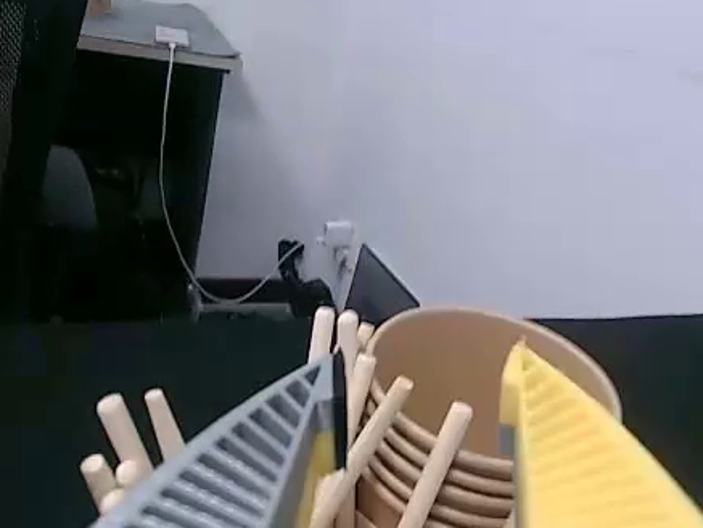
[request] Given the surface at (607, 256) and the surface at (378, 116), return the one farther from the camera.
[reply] the surface at (378, 116)
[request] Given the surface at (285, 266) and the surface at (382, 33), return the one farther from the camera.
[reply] the surface at (285, 266)
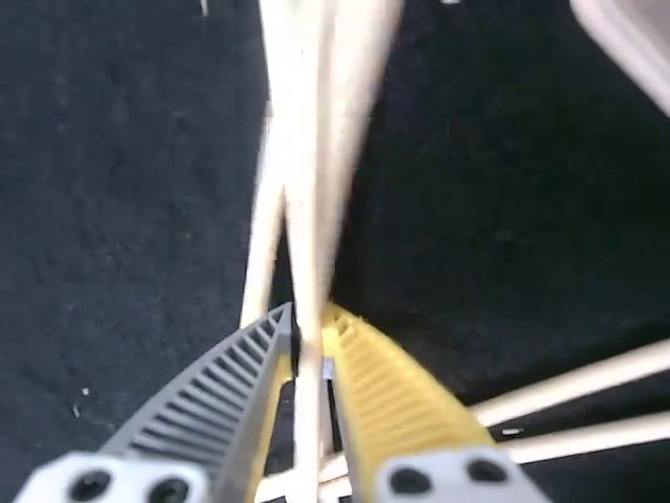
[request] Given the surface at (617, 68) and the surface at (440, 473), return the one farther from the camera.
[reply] the surface at (617, 68)
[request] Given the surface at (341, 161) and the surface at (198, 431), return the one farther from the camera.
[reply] the surface at (341, 161)
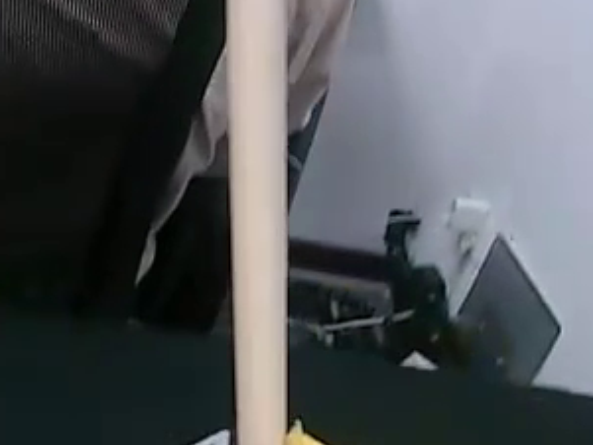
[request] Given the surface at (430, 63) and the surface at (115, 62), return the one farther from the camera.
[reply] the surface at (430, 63)
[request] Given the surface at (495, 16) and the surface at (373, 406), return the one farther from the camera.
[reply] the surface at (495, 16)
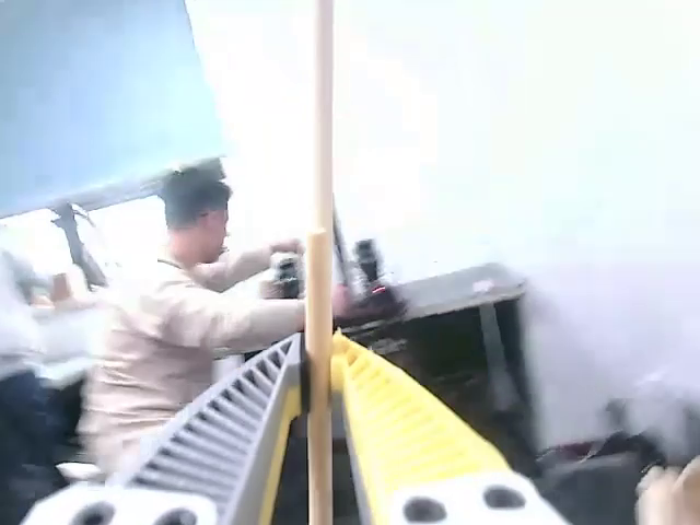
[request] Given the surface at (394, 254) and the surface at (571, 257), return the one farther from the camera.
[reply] the surface at (394, 254)
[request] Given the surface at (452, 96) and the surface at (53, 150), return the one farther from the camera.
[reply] the surface at (53, 150)
